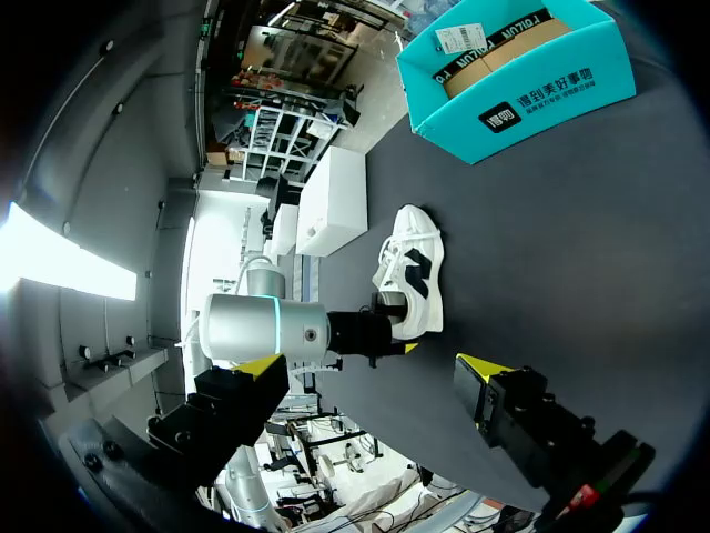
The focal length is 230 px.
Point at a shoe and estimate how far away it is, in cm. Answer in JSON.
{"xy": [411, 258], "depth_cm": 44.9}
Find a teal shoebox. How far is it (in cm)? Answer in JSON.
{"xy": [467, 130], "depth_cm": 30.0}
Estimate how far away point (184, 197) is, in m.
3.637
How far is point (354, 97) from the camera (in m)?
2.865
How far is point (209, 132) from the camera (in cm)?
327.2
